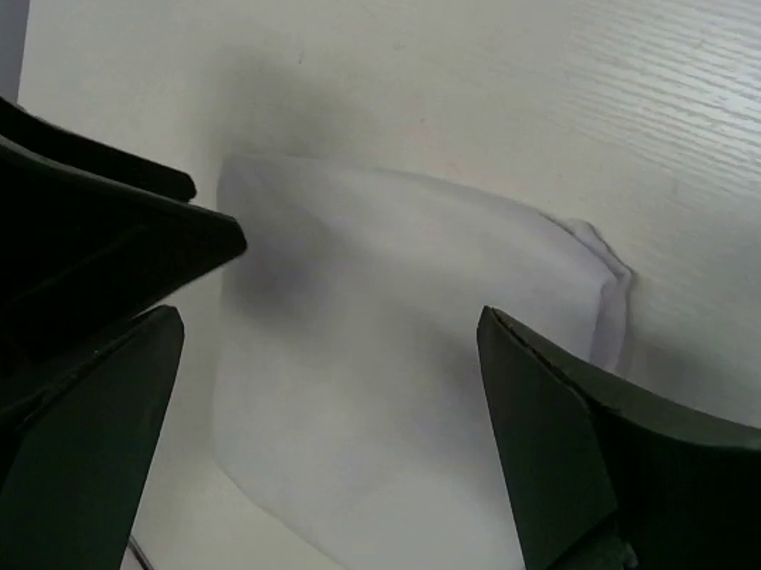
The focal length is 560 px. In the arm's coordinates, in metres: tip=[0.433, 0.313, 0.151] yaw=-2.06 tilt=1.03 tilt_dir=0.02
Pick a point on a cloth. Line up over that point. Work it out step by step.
Cloth: pixel (354, 432)
Spot straight below the gripper: (521, 287)
Error right in the picture: about -0.099 m
Error up in the picture: about -0.091 m
Picture right, in the arm's axes = (cos(yaw), sin(yaw)) = (cos(-2.06), sin(-2.06)) = (-0.470, -0.883)
Picture up, in the arm's axes = (-sin(yaw), cos(yaw)) = (0.883, -0.470)
Move = error right * picture right + error up * picture up = -0.099 * (-0.470, -0.883) + (-0.091) * (0.883, -0.470) = (-0.034, 0.130) m
Target = tip + move = (0.433, 0.313) + (-0.034, 0.130) = (0.399, 0.443) m
Distance to move = sqrt((-0.034)^2 + 0.130^2) = 0.134 m
Lined up before moving (within 0.02 m)? 0.134 >= 0.02, so no
